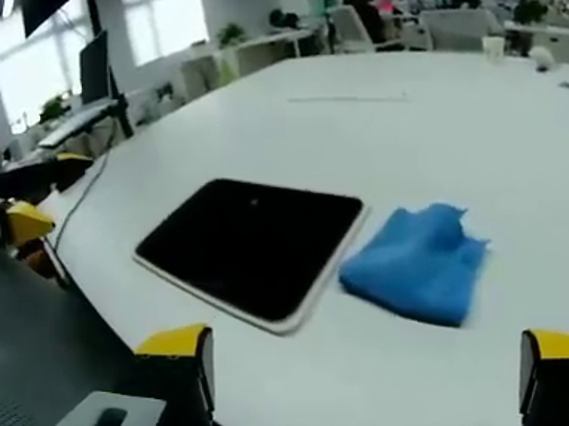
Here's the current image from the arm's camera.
Input: How much farther from the viewer is the spot at (x=171, y=104) than the spot at (x=562, y=39)?
Output: 291 cm.
Input: In three-dimensional space, how far apart are the spot at (x=275, y=355) and the crumpled blue cleaning cloth at (x=415, y=261)?
Output: 12 cm.
Input: The spot at (x=348, y=31) vs the crumpled blue cleaning cloth at (x=415, y=261): is the first one farther from the camera? Yes or no?
Output: Yes.
Input: Need depth of the spot at (x=171, y=101) from the camera.
Output: 446 cm.
Input: What's the distance from my viewpoint to the spot at (x=247, y=70)?
Output: 384 cm.
Input: How much distance separates the camera from the spot at (x=112, y=251)?
Output: 36 cm.
